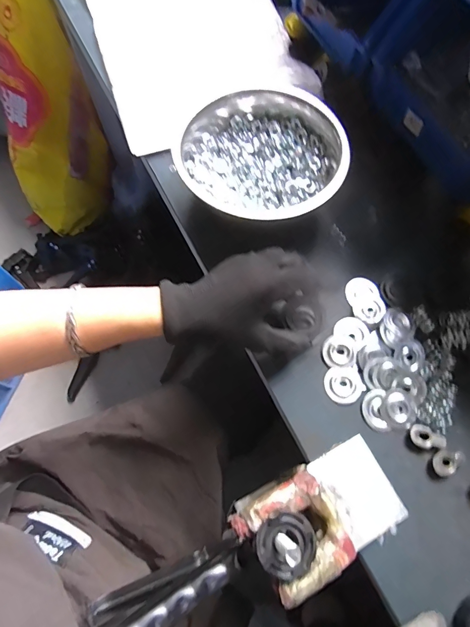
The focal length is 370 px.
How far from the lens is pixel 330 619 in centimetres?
66.2

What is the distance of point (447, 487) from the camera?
13.23 inches

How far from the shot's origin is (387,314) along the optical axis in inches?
15.71

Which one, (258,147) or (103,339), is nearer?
(103,339)

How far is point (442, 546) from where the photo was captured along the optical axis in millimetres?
322

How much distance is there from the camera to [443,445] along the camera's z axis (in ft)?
1.11

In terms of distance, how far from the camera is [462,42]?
0.41 meters

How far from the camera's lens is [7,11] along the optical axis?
71.1 cm

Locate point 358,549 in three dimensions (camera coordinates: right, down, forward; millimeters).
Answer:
(104, 199, 311)

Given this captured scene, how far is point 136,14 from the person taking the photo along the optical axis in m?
0.69

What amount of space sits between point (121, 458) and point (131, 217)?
0.71m

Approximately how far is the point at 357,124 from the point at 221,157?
0.611 feet

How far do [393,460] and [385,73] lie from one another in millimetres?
441

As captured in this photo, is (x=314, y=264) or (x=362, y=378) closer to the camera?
(x=362, y=378)

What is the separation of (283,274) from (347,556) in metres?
0.23

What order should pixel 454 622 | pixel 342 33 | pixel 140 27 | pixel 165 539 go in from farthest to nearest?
pixel 140 27, pixel 342 33, pixel 165 539, pixel 454 622

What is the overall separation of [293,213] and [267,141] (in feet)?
0.46

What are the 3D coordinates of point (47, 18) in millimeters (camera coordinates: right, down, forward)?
(-381, -597, 747)

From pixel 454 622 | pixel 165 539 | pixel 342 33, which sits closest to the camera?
pixel 454 622

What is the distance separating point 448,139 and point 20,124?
34.52 inches

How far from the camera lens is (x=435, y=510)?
0.33 meters

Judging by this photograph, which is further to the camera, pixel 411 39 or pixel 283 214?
pixel 411 39

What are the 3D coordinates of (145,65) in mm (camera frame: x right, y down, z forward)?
(-177, -491, 731)
